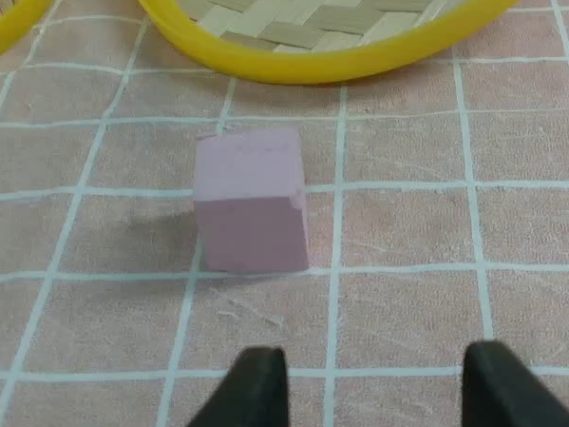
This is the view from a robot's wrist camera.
[request] What distance separates the spot at pixel (467, 131) from the camera?
[1] 58.5 centimetres
[2] 33.4 centimetres
[3] 19.0 centimetres
[4] 102.5 centimetres
[reply] 2
[request] Distance of the pink cube located at (252, 203) from the lens?
[1] 86.1 centimetres
[2] 15.1 centimetres
[3] 48.2 centimetres
[4] 27.0 centimetres
[reply] 4
[request] What depth does the camera see the spot at pixel (67, 189) at?
[1] 19.5 centimetres
[2] 33.6 centimetres
[reply] 2
